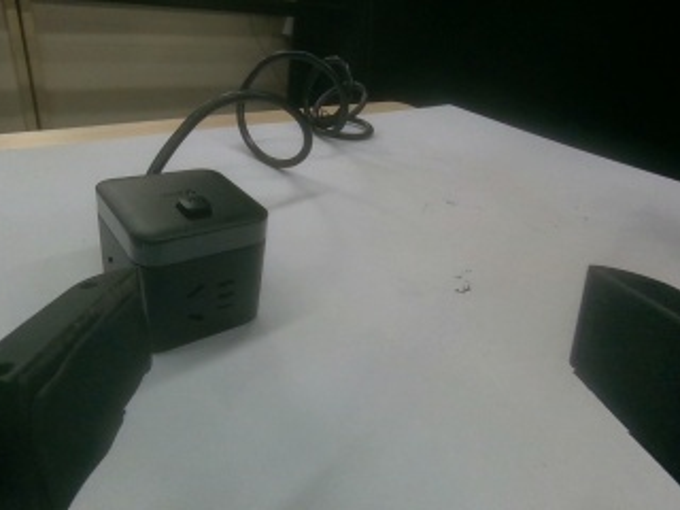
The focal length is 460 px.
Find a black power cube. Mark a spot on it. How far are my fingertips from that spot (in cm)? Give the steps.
Where the fingertips would meet: at (354, 285), depth ≈ 11.4 cm
Black power cube: at (181, 222), depth ≈ 18.1 cm
Forward = object depth - fingertip depth = 18.1 - 11.4 = 6.7 cm
Right of the fingertips ≈ -6.2 cm
Down from the fingertips ≈ -2.1 cm
Straight-line distance = √(forward² + right² + down²) = √(6.7² + (-6.2)² + (-2.1)²) = 9.4 cm
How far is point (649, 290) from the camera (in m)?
0.079
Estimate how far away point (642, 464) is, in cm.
18.7
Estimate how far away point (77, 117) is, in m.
1.378
